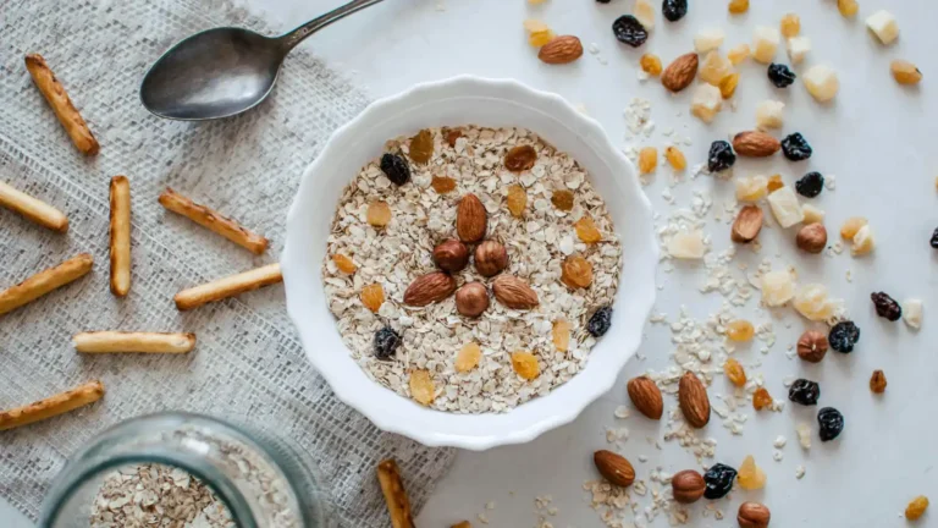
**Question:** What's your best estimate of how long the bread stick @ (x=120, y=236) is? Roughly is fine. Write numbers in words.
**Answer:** Two inches.

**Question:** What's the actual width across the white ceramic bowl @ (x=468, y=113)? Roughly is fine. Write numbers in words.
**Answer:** Six inches.

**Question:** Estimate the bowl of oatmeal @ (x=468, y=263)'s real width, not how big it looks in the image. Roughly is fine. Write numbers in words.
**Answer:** Six inches.

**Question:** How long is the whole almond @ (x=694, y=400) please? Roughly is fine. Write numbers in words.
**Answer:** One inch.

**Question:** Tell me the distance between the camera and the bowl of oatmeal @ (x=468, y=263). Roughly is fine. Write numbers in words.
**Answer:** Twenty-two inches.

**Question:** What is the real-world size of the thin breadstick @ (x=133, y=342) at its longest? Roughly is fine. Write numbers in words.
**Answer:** Two inches.

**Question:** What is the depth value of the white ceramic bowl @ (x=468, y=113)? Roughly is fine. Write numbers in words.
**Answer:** Twenty-two inches.

